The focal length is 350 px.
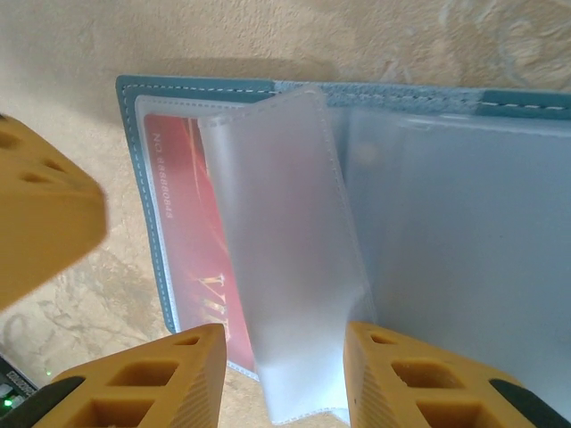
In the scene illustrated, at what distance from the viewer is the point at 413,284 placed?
8.7 centimetres

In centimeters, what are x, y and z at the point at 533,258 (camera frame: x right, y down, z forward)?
(5.2, 1.0, 7.2)

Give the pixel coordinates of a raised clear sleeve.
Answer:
(285, 223)

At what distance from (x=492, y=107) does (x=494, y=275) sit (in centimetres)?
3.6

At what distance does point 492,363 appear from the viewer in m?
0.085

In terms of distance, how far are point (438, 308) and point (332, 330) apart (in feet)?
0.091

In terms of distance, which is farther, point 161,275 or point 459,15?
point 161,275

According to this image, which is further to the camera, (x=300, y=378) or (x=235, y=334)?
(x=235, y=334)

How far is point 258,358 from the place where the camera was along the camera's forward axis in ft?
0.332

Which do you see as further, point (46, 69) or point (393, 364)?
point (46, 69)

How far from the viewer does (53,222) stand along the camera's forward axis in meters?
0.075

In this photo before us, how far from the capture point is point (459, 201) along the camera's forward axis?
75 millimetres

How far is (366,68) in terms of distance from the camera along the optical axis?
0.246 ft

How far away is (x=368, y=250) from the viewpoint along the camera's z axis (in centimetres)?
8.9

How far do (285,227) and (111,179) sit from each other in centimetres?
8.8

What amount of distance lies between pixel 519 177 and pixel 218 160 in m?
0.063

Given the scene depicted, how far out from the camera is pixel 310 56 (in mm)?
80

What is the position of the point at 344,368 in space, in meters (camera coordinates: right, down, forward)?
(0.016, 0.042, 0.094)
